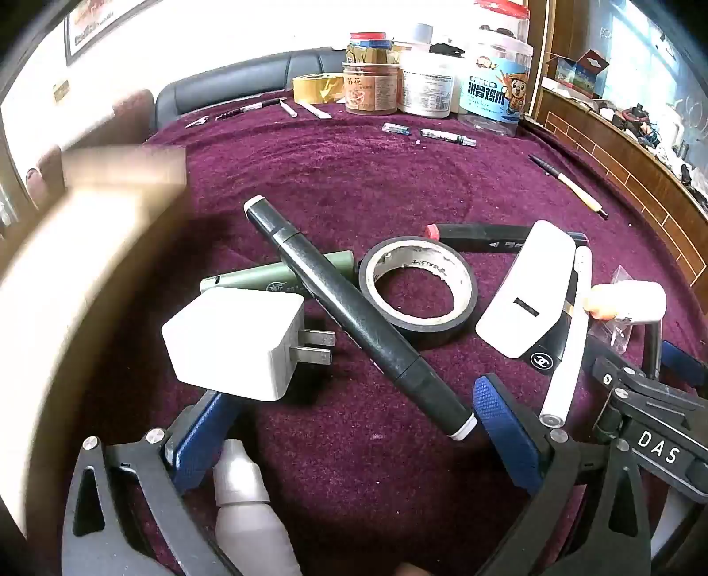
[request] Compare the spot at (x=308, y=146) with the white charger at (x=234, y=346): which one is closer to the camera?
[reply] The white charger at (x=234, y=346).
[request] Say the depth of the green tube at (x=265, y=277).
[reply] Around 12.7 centimeters.
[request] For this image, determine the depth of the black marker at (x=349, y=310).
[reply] Around 10.4 centimeters.
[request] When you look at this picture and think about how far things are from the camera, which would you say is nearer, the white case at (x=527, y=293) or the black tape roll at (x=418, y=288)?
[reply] The white case.
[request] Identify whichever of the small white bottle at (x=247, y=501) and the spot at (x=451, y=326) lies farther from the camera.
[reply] The spot at (x=451, y=326).
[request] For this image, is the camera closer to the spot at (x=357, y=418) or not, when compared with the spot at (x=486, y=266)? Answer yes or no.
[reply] Yes.
